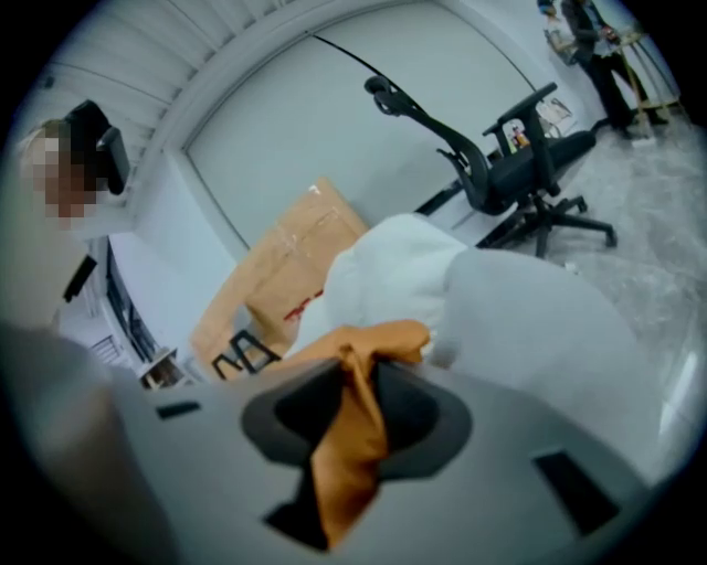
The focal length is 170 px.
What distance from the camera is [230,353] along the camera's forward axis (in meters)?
0.945

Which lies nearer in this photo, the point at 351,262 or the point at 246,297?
the point at 351,262

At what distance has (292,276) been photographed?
994 mm

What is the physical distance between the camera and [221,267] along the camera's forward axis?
3.493 ft

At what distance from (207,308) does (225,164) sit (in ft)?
4.048

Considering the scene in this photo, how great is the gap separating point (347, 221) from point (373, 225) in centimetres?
29.2

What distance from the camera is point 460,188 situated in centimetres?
103.6

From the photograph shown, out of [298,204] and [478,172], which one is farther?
[298,204]

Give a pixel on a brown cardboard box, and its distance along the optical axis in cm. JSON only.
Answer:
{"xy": [277, 265], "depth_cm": 98.2}

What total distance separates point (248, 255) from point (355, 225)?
724 millimetres

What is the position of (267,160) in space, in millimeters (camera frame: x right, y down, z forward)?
(-687, -905, 1038)

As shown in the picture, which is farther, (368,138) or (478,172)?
(368,138)

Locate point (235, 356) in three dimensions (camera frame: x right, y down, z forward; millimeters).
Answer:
(-857, 563, 961)

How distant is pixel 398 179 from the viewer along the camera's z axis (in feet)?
3.396

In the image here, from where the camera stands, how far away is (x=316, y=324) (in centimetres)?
53.7

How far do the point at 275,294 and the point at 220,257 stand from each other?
0.558 meters

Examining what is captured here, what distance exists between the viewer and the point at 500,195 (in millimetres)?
461

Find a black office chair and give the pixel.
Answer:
(530, 166)

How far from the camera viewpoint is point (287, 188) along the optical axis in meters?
1.091
